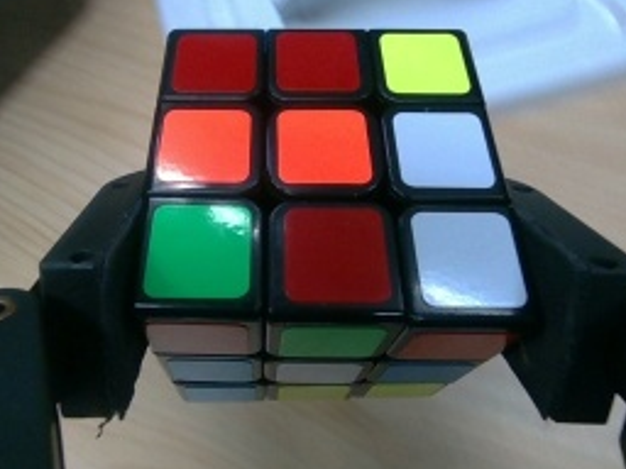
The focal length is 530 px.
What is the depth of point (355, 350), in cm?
8.2
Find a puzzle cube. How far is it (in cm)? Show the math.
Location: (336, 289)
Endpoints: (147, 214), (512, 214)
Apparent size = 512 - 147 = 365 px
True size ≈ 5.5 cm
Depth = focal length · true size / apparent size = 530 · 5.5 / 365 = 8.0 cm
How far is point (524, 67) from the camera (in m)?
0.25
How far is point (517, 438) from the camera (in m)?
0.16
